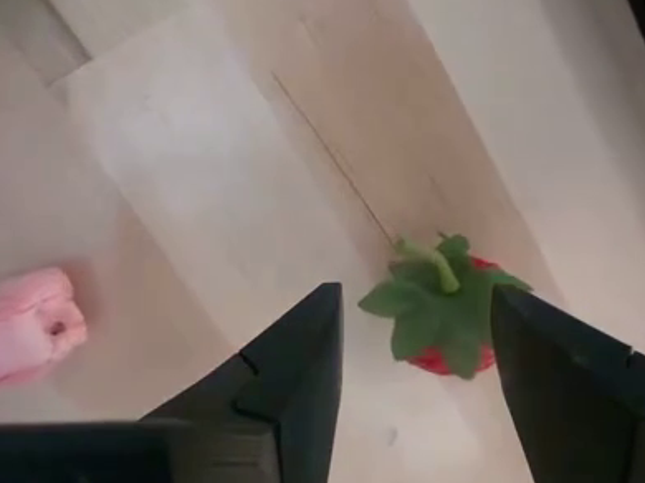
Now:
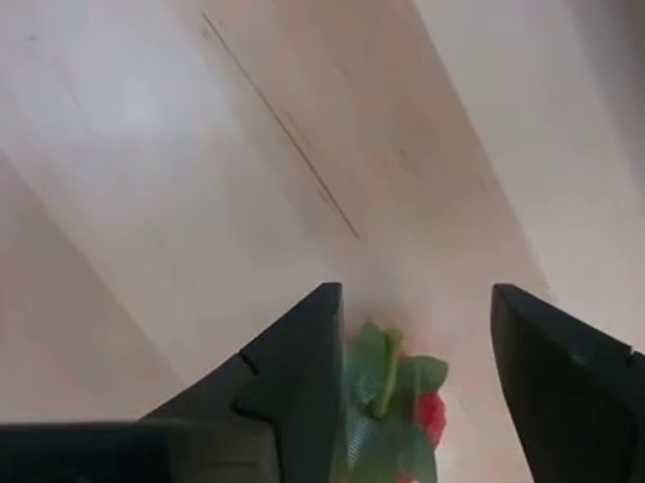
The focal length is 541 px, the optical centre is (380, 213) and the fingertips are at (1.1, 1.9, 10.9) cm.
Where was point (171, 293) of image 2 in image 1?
[240, 292]
